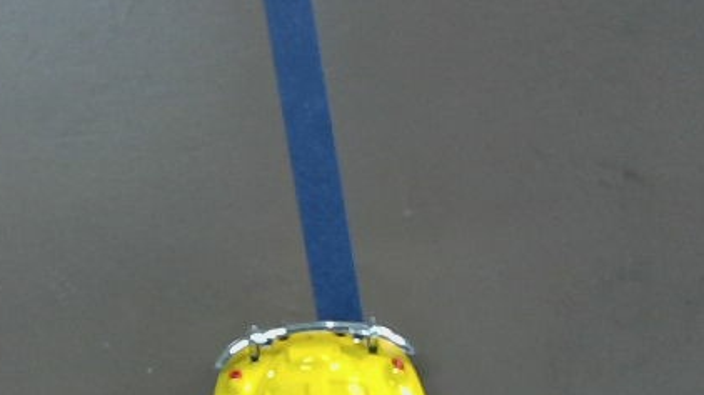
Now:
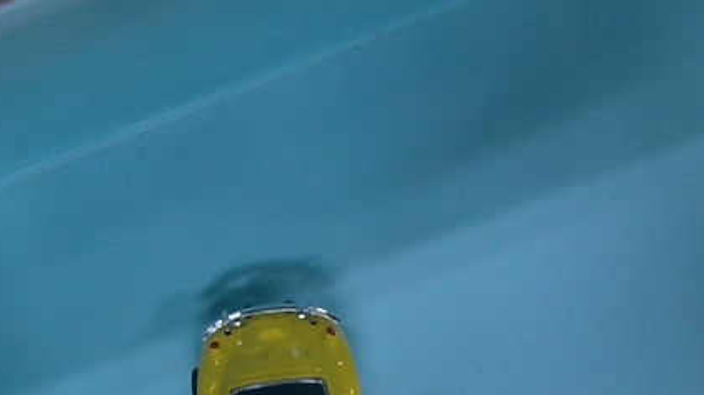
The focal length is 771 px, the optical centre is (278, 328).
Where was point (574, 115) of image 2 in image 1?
out of view
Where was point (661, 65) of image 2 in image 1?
out of view
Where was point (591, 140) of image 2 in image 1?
out of view
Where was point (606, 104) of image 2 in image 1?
out of view
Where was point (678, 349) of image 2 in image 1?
out of view
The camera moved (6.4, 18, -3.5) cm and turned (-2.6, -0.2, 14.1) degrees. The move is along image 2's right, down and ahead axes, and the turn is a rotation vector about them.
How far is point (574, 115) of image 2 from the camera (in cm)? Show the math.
Match in image 1: out of view, so can't triangulate
Estimated depth: about 22.4 cm
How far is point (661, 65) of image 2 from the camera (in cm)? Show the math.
Match in image 1: out of view, so can't triangulate
Estimated depth: about 22.2 cm
